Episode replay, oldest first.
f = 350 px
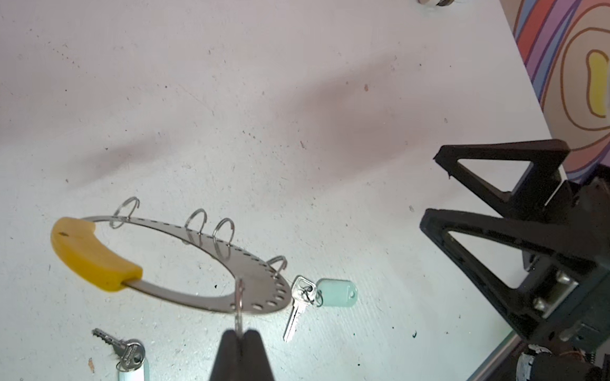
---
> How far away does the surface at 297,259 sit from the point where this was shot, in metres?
0.343
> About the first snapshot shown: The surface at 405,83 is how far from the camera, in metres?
0.444
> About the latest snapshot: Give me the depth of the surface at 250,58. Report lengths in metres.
0.330
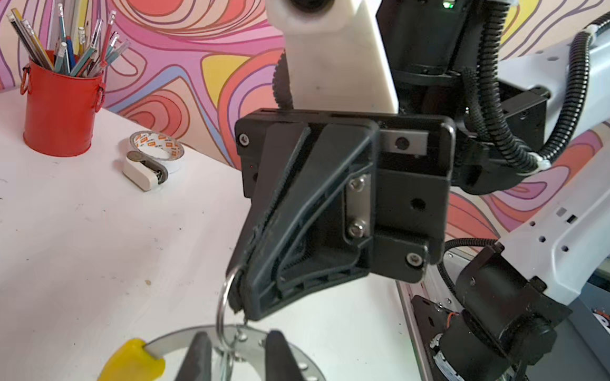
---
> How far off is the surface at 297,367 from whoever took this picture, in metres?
0.084
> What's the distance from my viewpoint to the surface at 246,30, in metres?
0.619
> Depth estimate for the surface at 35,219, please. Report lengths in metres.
0.353
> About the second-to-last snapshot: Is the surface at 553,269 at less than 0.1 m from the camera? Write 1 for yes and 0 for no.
0
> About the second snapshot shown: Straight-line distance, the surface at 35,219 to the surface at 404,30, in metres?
0.402
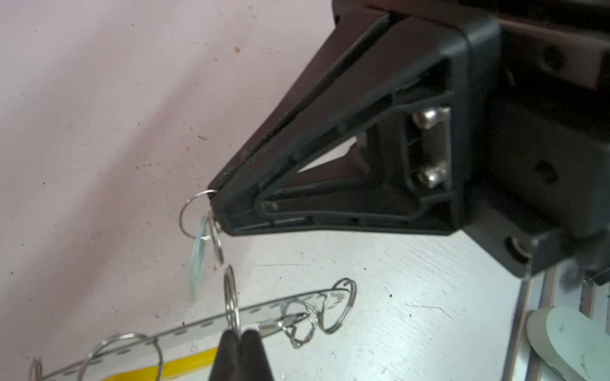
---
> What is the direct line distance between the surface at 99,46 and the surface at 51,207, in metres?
0.170
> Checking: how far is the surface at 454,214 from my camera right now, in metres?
0.126
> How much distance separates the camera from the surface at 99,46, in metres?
0.331
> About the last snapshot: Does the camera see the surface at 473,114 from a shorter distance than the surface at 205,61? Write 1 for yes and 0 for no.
1
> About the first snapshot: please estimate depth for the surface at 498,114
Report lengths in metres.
0.536
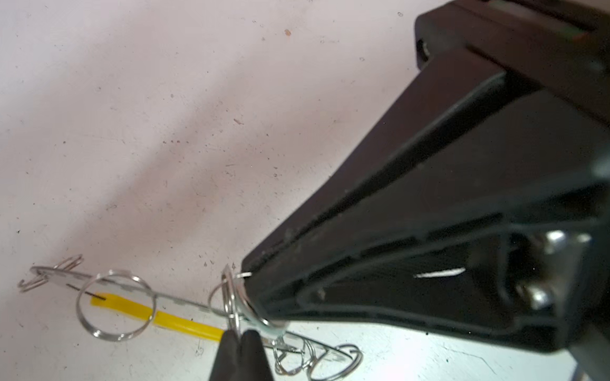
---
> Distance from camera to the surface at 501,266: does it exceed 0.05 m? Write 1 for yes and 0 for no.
1
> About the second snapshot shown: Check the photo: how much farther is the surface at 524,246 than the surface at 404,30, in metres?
0.207
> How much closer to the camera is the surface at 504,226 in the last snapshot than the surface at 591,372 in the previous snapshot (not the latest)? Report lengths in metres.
0.222
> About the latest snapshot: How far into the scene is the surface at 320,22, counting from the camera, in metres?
0.356
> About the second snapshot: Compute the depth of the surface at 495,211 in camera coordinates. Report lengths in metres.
0.751
